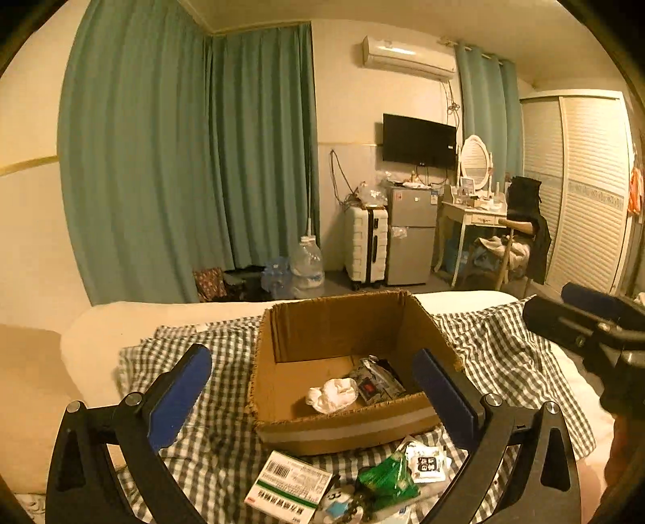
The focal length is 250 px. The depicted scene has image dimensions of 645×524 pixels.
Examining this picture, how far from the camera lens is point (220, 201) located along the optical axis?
2007 millimetres

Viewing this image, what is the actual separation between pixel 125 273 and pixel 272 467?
3.461 ft

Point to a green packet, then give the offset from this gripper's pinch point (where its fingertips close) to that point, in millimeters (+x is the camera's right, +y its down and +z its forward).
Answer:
(386, 481), offset (90, 214, 83)

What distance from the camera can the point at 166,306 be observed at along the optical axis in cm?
66.9

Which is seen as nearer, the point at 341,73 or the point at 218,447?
the point at 218,447

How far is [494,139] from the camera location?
1.660 metres

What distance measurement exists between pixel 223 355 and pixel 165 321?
252 mm

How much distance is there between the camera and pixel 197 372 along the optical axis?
9.2cm

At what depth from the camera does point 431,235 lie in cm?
179.3

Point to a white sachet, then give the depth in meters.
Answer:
(426,464), 0.258 meters

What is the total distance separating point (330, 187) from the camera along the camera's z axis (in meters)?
2.015

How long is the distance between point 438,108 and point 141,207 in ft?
7.917

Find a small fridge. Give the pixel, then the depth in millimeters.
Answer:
(411, 237), 1783 millimeters

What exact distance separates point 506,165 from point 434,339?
258.5 centimetres

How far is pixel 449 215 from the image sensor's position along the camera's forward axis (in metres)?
1.854

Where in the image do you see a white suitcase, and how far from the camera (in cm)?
(365, 246), 179.5 cm

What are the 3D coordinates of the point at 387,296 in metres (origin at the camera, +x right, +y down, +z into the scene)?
(0.136, 0.036, 0.440)

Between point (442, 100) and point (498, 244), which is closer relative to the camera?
point (498, 244)

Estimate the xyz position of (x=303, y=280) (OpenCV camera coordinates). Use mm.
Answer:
(-64, 29, 1761)

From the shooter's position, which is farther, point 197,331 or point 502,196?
point 502,196

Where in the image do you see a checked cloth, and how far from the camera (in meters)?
(217, 423), 0.351 meters

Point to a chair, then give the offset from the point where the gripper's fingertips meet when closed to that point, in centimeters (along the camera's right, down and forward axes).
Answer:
(517,225), offset (134.2, -36.4, 105.9)

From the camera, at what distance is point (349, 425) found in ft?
0.792
